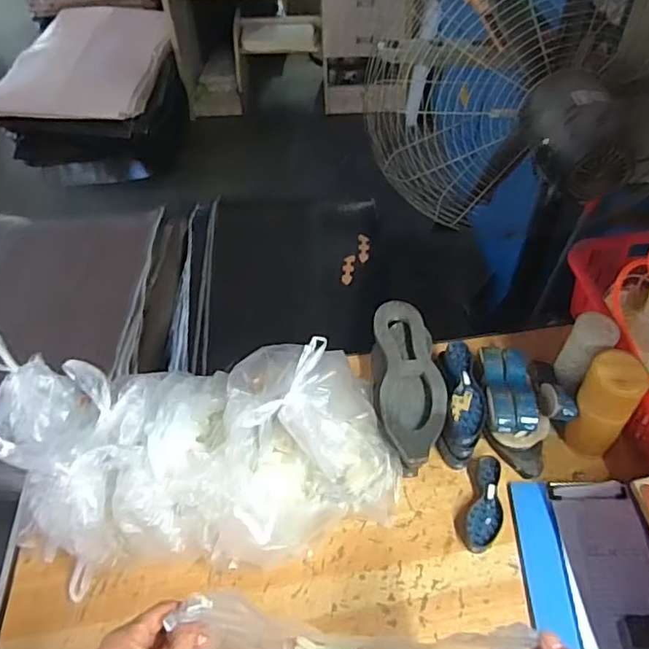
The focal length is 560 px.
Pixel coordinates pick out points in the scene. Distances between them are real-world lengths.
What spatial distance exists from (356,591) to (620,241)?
70.5cm

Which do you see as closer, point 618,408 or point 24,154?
point 618,408

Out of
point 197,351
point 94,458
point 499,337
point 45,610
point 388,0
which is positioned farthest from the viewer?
point 388,0

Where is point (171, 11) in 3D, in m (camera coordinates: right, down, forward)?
(-0.679, -1.404, 2.418)

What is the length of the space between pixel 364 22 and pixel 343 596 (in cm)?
244.1

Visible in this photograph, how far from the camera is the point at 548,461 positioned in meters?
0.902

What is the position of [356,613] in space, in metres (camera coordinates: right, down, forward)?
(0.047, 0.383, 0.793)

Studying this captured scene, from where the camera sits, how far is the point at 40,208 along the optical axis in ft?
8.068

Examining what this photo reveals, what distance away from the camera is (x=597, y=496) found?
845mm

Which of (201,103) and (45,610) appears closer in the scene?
(45,610)

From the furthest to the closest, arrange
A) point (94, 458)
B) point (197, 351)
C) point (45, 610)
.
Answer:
point (197, 351), point (45, 610), point (94, 458)

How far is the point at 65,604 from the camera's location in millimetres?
836

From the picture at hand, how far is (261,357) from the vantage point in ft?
2.968

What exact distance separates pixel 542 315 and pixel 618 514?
92.5 cm

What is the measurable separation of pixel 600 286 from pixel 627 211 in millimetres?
326

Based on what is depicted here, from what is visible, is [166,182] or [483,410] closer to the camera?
[483,410]

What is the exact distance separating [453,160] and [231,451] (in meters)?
0.622

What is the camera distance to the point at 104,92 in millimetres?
2235

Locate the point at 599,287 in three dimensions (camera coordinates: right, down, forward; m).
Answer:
(0.496, -0.067, 0.956)

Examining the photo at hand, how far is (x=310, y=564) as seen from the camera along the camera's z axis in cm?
83.0

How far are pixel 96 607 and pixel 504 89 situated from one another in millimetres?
978

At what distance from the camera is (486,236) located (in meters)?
1.843

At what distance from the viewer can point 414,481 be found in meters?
0.895
